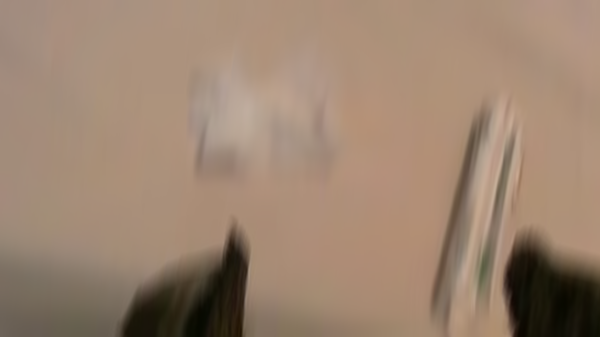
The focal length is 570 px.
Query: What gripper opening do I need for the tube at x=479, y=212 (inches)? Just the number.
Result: 1.2
